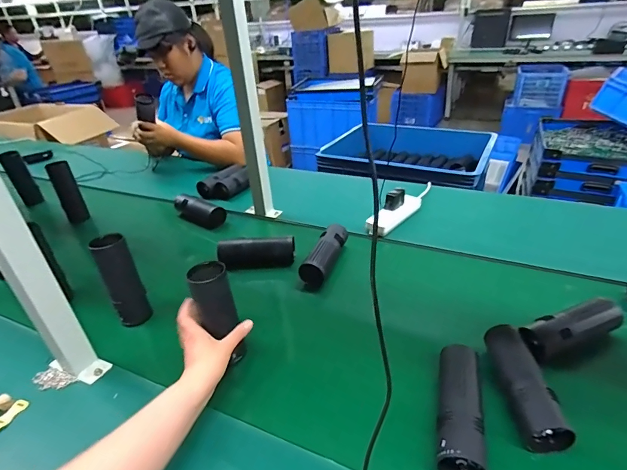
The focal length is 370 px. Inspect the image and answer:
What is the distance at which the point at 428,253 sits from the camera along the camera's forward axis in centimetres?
83.3

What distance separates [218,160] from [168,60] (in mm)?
368

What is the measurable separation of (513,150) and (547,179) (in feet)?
2.367

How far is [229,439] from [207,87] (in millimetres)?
1214

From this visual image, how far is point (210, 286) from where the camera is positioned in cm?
50.6

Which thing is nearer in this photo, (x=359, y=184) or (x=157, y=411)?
(x=157, y=411)

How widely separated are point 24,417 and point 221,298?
31.3 cm

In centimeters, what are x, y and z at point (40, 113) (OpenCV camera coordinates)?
(-167.5, -74.6, 231.8)

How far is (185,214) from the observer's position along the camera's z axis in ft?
3.334

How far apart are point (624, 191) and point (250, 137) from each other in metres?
1.530

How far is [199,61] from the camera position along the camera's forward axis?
1352 mm

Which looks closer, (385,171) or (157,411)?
(157,411)

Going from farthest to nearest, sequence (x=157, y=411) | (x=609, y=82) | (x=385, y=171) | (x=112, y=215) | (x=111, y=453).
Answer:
(x=609, y=82)
(x=385, y=171)
(x=112, y=215)
(x=157, y=411)
(x=111, y=453)

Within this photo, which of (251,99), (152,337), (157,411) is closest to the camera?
(157,411)

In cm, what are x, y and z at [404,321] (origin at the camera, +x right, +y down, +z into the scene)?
(20.5, 19.5, 82.8)

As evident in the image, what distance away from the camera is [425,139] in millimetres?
1641

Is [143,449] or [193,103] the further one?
[193,103]

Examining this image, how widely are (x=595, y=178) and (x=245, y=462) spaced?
1731 mm

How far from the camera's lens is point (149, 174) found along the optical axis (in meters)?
1.377

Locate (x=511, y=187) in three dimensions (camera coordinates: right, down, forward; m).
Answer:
(1.215, -0.292, 2.220)

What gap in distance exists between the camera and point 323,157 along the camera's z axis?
1.410 meters

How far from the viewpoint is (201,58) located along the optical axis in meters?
1.352

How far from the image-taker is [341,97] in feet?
9.052
